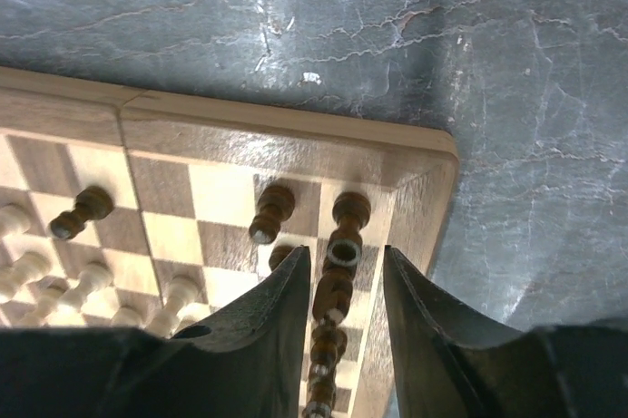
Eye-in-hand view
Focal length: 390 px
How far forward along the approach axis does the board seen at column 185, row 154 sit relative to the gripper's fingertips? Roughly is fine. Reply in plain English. Along the tool axis, the board seen at column 185, row 154 sits beyond the tool tip by 2 in.
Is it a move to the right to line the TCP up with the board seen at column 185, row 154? Nope.
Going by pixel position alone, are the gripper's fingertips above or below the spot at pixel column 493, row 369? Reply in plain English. The gripper's fingertips appear above the spot at pixel column 493, row 369 in the picture.
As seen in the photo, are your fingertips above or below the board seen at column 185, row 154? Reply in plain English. The fingertips appear below the board seen at column 185, row 154 in the photo.
